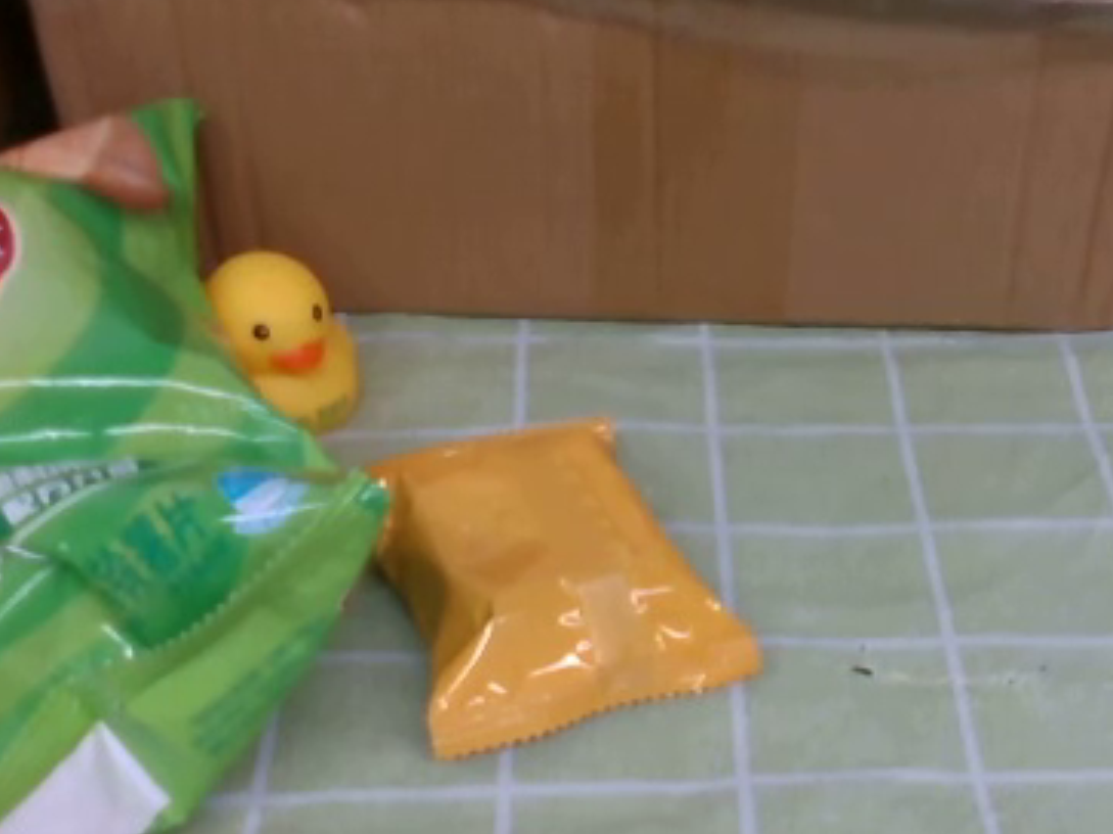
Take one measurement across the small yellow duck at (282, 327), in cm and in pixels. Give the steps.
Physical size ≈ 4.5 cm
Endpoints: (241, 256), (337, 424)
Size in pixels = √((337 − 241)² + (424 − 256)²) = 193 px
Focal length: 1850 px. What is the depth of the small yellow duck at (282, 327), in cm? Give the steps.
Depth = focal length × physical size ÷ size in pixels = 1850 × 4.5 ÷ 193 = 43.1 cm
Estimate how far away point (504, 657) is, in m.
0.372
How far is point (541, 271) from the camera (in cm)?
48.6
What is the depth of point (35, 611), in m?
0.327
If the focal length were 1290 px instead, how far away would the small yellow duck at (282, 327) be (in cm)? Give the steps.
Depth = focal length × physical size ÷ size in pixels = 1290 × 4.5 ÷ 193 = 30.1 cm
